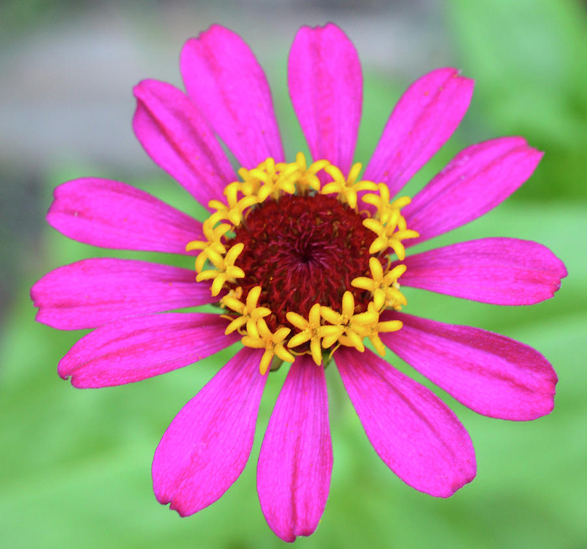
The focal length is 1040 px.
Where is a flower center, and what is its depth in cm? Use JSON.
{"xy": [303, 258], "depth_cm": 12.4}
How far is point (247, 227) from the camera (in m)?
0.128
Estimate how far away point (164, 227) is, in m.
0.127
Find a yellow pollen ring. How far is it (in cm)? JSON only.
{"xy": [319, 315], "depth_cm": 11.7}
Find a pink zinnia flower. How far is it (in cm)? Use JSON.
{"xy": [301, 279], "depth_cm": 12.1}
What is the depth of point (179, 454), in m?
0.111
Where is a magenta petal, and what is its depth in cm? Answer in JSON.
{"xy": [296, 454], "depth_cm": 11.2}
